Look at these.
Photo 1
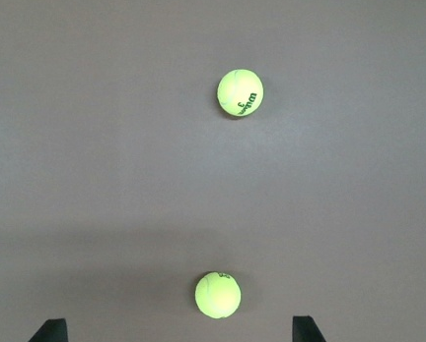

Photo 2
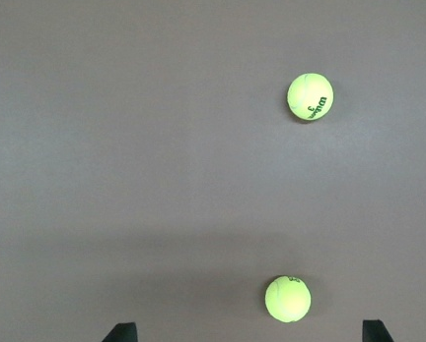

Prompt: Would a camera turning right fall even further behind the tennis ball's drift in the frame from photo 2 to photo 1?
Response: Yes.

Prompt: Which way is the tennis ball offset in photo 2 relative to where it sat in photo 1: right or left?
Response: Right.

